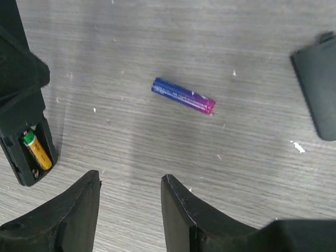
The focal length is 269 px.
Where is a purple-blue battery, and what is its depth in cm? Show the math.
Position in the image: (183, 95)
Endpoints: (153, 83), (213, 108)
Size in the image = √((213 - 153)² + (108 - 83)²) = 65 px
Real size ≈ 4.3 cm
Distance = focal length × real size / size in the image = 269 × 4.3 / 65 = 17.8 cm
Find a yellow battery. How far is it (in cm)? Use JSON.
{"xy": [37, 153], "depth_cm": 20.0}
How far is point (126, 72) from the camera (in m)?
0.20
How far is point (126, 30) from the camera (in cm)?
19.1
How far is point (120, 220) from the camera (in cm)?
22.3
